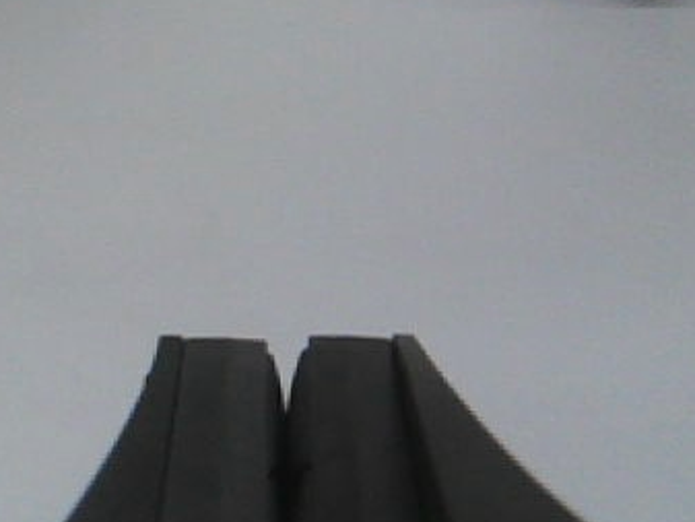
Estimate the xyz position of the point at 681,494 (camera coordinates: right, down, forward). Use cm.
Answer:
(39.5, 27.3, 129.2)

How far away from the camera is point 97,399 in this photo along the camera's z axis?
1349 millimetres

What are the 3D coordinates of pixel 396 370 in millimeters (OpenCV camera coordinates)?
(6, 14, 137)

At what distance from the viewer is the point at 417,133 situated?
6.364 feet

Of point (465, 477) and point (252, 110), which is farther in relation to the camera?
point (252, 110)

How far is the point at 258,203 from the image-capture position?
5.664ft

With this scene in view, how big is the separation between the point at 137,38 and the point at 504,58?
2.663ft

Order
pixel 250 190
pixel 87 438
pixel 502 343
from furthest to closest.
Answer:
pixel 250 190 → pixel 502 343 → pixel 87 438

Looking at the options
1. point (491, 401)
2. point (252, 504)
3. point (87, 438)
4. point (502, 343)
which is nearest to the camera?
point (252, 504)

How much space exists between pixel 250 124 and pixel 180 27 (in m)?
0.462

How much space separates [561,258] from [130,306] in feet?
2.218

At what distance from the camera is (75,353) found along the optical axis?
1.415m

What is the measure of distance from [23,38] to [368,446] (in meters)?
2.246

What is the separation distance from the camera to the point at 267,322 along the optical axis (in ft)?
4.885

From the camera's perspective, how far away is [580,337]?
4.941ft

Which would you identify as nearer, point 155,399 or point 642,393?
point 155,399

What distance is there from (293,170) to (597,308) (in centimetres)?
57.6

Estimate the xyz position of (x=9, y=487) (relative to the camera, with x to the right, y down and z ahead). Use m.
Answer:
(-0.401, 0.267, 1.231)

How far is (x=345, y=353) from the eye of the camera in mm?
143

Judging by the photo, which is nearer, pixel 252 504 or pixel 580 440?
pixel 252 504

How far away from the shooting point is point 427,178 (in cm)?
181.9

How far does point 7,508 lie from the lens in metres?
1.207

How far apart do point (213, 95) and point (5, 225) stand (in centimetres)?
54.8
